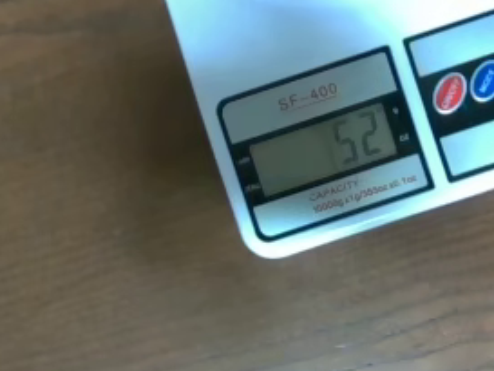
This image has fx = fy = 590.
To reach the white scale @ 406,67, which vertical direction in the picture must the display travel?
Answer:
Up
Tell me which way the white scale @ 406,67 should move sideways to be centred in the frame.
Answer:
Left
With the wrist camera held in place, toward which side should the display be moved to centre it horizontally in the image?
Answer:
Left
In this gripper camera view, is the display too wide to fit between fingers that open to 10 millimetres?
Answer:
Yes
